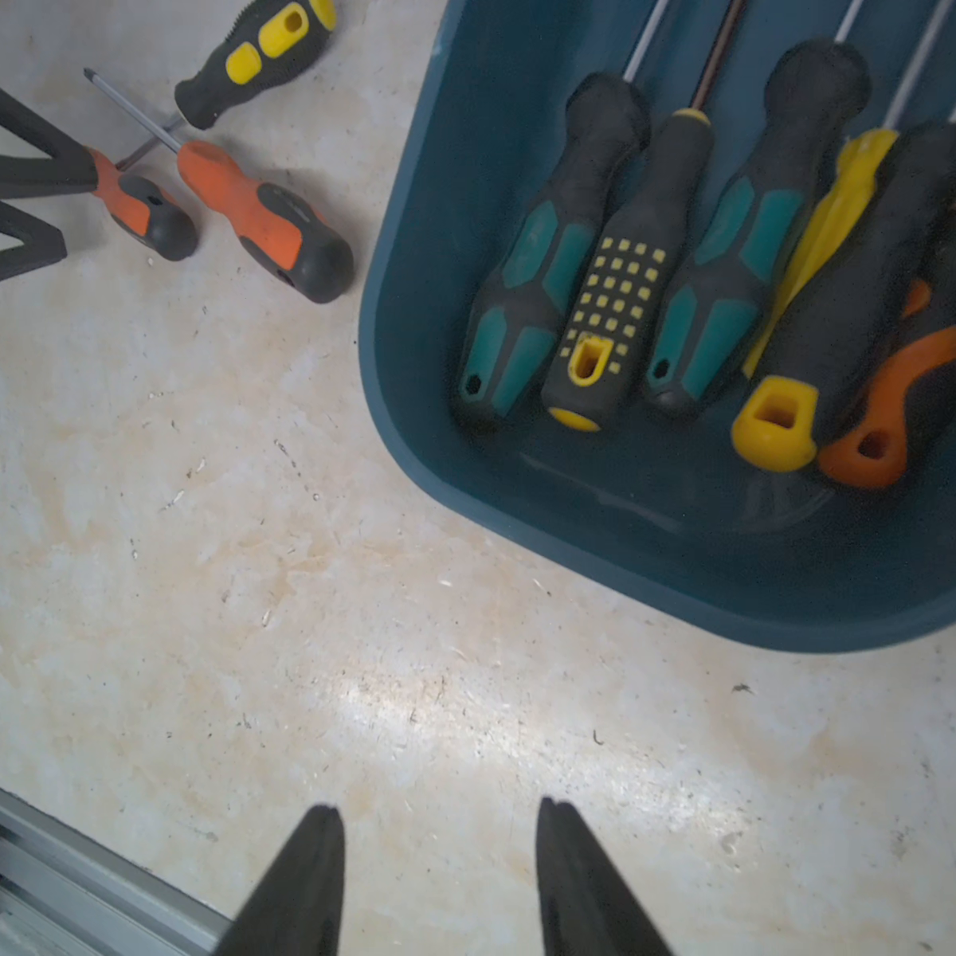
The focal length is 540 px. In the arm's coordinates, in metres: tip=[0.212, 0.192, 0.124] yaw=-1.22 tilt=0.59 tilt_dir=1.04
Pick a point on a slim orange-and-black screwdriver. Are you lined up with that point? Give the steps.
Slim orange-and-black screwdriver: at (922, 376)
Going straight down, the gripper lands at: (566, 645)
Offset right in the picture ≈ 0.095 m
Offset up in the picture ≈ 0.081 m
Picture right, in the arm's axes = (cos(yaw), sin(yaw)) = (cos(-1.22), sin(-1.22)) = (0.344, -0.939)
Picture up, in the arm's axes = (-sin(yaw), cos(yaw)) = (0.939, 0.344)
Move = offset right × picture right + offset up × picture up = 0.095 × (0.344, -0.939) + 0.081 × (0.939, 0.344) = (0.109, -0.061) m
New position = tip + move = (0.212, 0.192) + (0.109, -0.061) = (0.321, 0.131) m
Distance to move = √(0.109² + (-0.061)²) = 0.125 m
Lined up (within 0.02 m)? 0.125 ≥ 0.02, so no
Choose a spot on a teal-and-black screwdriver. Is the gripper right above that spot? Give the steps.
Teal-and-black screwdriver: at (720, 290)
Going straight down, the gripper lands at: (566, 645)
Offset right in the picture ≈ 0.048 m
Offset up in the picture ≈ 0.106 m
Picture right, in the arm's axes = (cos(yaw), sin(yaw)) = (cos(-1.22), sin(-1.22)) = (0.344, -0.939)
Picture up, in the arm's axes = (-sin(yaw), cos(yaw)) = (0.939, 0.344)
Move = offset right × picture right + offset up × picture up = 0.048 × (0.344, -0.939) + 0.106 × (0.939, 0.344) = (0.116, -0.009) m
New position = tip + move = (0.212, 0.192) + (0.116, -0.009) = (0.328, 0.183) m
Distance to move = √(0.116² + (-0.009)²) = 0.116 m
Lined up (within 0.02 m)? 0.116 ≥ 0.02, so no
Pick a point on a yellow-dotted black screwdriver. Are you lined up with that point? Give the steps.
Yellow-dotted black screwdriver: at (604, 346)
Going straight down, the gripper lands at: (566, 645)
Offset right in the picture ≈ 0.016 m
Offset up in the picture ≈ 0.094 m
Picture right, in the arm's axes = (cos(yaw), sin(yaw)) = (cos(-1.22), sin(-1.22)) = (0.344, -0.939)
Picture up, in the arm's axes = (-sin(yaw), cos(yaw)) = (0.939, 0.344)
Move = offset right × picture right + offset up × picture up = 0.016 × (0.344, -0.939) + 0.094 × (0.939, 0.344) = (0.094, 0.017) m
New position = tip + move = (0.212, 0.192) + (0.094, 0.017) = (0.306, 0.209) m
Distance to move = √(0.094² + 0.017²) = 0.096 m
Lined up (within 0.02 m)? 0.096 ≥ 0.02, so no
